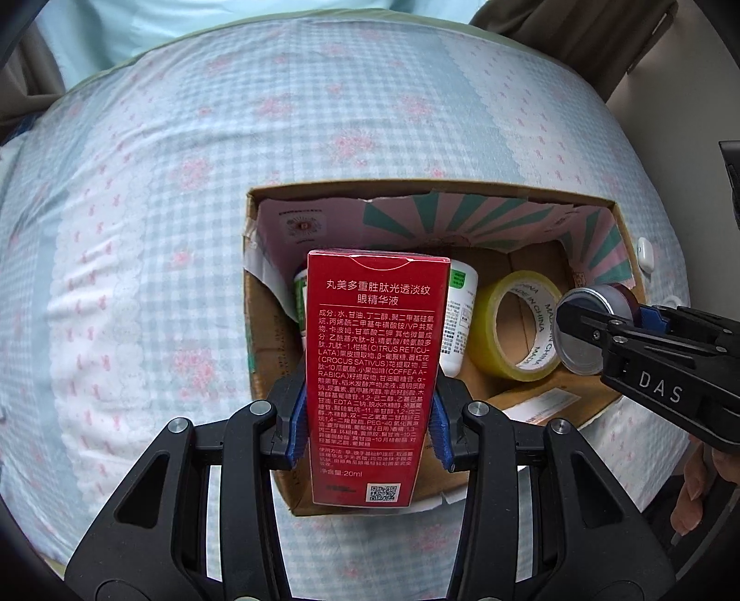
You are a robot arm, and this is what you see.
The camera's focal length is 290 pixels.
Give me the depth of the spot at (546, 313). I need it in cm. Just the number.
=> 23.3
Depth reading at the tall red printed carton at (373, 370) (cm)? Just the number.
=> 8.5
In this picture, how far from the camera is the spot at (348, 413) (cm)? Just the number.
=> 8.7
